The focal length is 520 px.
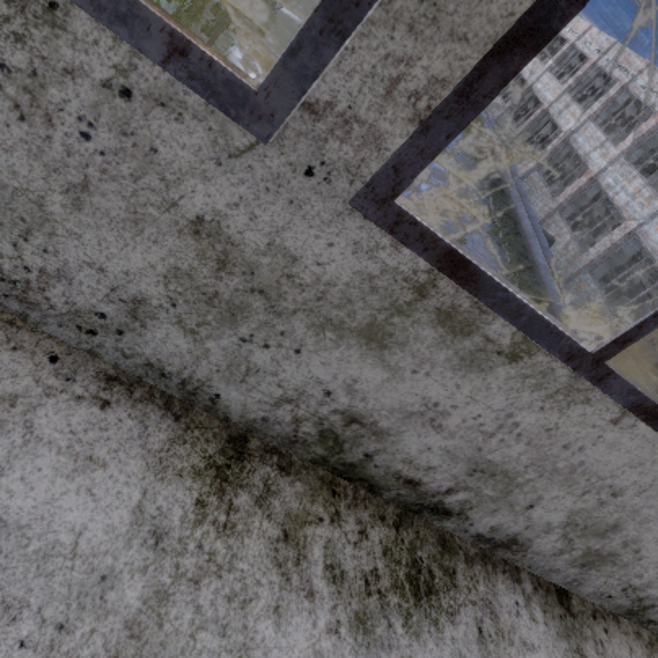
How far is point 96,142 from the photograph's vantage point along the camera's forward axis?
1.07 meters

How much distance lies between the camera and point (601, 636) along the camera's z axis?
2132mm

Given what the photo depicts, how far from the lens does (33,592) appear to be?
1.16 metres

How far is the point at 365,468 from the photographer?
173 cm

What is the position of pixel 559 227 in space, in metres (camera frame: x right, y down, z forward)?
(10.09, -4.44, 21.29)

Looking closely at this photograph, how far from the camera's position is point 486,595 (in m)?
1.88

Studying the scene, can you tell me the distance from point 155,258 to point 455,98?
764 millimetres

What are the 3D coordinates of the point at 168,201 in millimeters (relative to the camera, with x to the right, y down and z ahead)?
(-339, -281, 1145)

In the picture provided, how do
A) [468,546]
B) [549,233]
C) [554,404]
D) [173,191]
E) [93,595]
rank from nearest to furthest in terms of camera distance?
[173,191] < [93,595] < [554,404] < [468,546] < [549,233]

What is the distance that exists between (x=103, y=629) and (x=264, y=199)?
3.00ft

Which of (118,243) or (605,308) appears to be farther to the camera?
(605,308)

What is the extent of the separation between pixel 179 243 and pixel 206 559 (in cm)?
76

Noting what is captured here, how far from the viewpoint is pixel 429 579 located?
177cm

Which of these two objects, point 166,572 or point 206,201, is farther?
point 166,572

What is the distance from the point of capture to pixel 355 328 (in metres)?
1.33

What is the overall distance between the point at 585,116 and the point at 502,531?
27026 millimetres

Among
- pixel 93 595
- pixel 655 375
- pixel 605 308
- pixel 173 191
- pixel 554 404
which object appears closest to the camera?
pixel 173 191

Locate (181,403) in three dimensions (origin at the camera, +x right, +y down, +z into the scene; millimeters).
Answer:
(-402, 194, 1579)

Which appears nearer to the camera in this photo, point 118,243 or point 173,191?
point 173,191

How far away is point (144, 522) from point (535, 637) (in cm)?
141

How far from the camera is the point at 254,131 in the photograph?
1.01m

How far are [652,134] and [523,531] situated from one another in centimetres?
2304

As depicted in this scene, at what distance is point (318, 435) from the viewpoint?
1.64 meters
